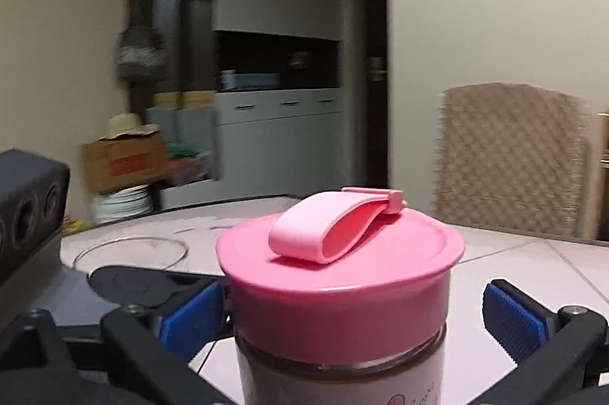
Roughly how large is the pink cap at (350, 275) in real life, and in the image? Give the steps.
Physical size ≈ 7.6 cm
Opposite edges: (230, 306), (463, 248)
Apparent size = √((463 − 230)² + (306 − 248)²) = 240 px
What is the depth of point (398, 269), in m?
0.131
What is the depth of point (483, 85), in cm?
117.6
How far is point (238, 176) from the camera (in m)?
2.454
